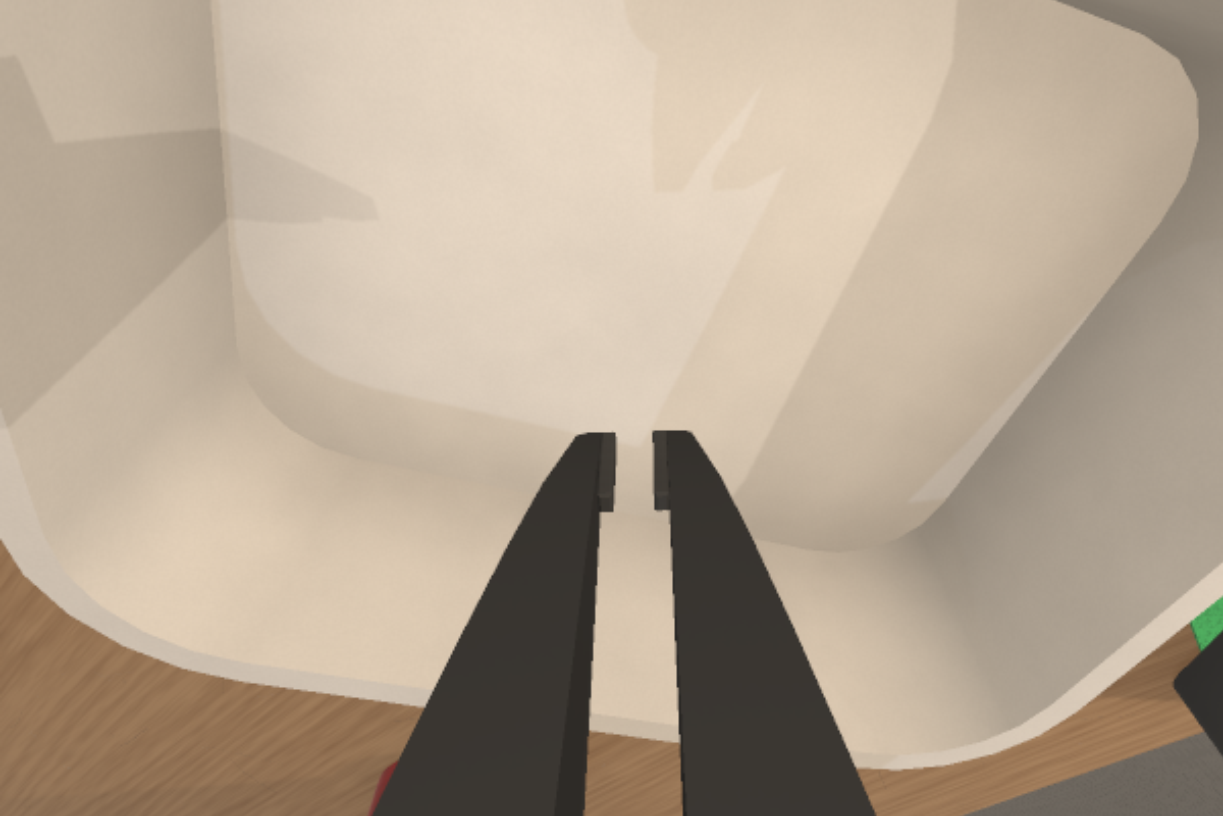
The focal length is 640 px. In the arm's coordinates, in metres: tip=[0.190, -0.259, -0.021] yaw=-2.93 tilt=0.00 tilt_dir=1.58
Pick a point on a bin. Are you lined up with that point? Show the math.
Bin: pixel (636, 235)
Going straight down, the gripper lands at: (637, 286)
Error right in the picture ≈ 0.001 m
Error up in the picture ≈ 0.013 m
Picture right, in the arm's axes = (cos(yaw), sin(yaw)) = (cos(-2.93), sin(-2.93)) = (-0.978, -0.210)
Picture up, in the arm's axes = (-sin(yaw), cos(yaw)) = (0.210, -0.978)
Move = error right × picture right + error up × picture up = 0.001 × (-0.978, -0.210) + 0.013 × (0.210, -0.978) = (0.002, -0.013) m
New position = tip + move = (0.190, -0.259) + (0.002, -0.013) = (0.192, -0.272) m
Distance to move = √(0.002² + (-0.013)²) = 0.013 m
Lined up (within 0.02 m)? 0.013 < 0.02, so yes
